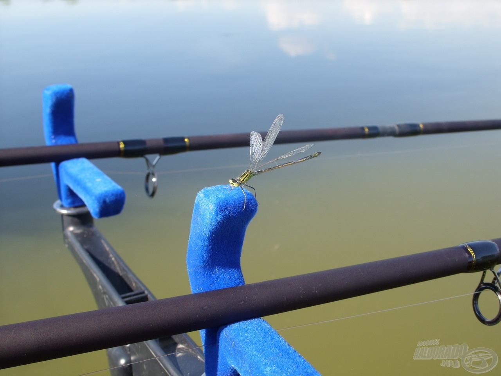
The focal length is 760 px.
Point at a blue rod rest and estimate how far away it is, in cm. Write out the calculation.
Pixel: (78, 169)
Edge pixels: (45, 88), (101, 216)
Apparent size = sqrt((101 - 45)**2 + (216 - 88)**2) = 140 px
True size ~ 7.7 cm
Distance = focal length * true size / apparent size = 760 * 7.7 / 140 = 41.8 cm
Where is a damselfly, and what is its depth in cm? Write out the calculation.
Pixel: (262, 152)
Edge pixels: (231, 186), (313, 144)
Apparent size = sqrt((313 - 231)**2 + (186 - 144)**2) = 92 px
True size ~ 3.3 cm
Distance = focal length * true size / apparent size = 760 * 3.3 / 92 = 27.3 cm
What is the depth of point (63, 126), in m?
0.45
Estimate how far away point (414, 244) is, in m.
0.48
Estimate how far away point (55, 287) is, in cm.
43.1
